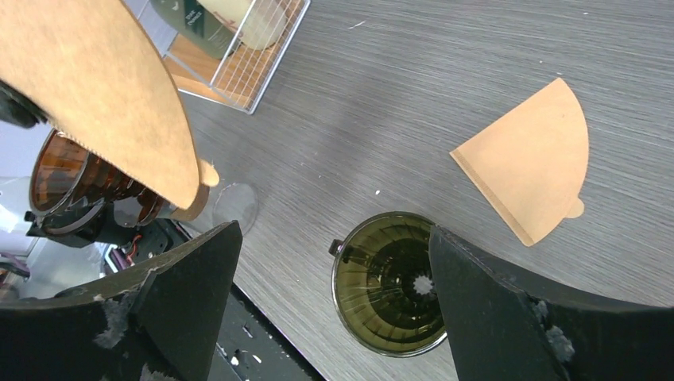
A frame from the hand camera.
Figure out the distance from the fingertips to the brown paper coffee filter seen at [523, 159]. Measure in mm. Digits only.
242
